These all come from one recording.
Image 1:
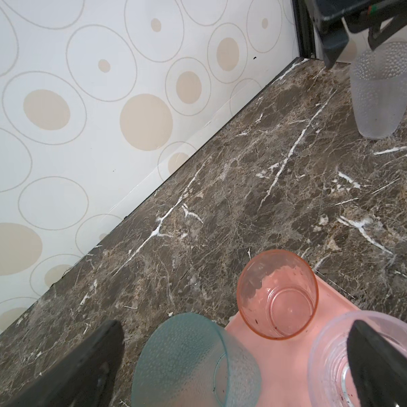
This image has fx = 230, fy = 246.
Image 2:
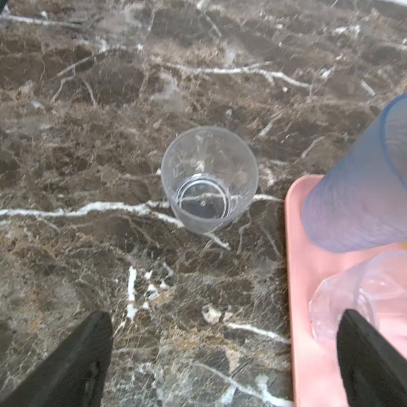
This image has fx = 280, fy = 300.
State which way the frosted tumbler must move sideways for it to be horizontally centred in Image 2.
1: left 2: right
1
